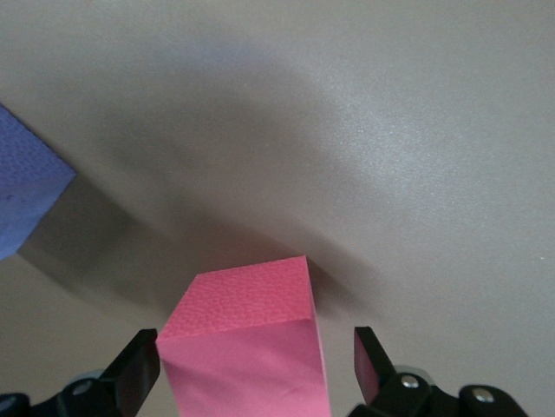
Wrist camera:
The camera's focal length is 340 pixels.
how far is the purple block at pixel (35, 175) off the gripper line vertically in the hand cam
Up: 7.6 centimeters.
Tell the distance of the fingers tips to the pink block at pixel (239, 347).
Roughly 4.4 centimeters.
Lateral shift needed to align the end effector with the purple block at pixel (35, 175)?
Left: 9.6 centimeters.
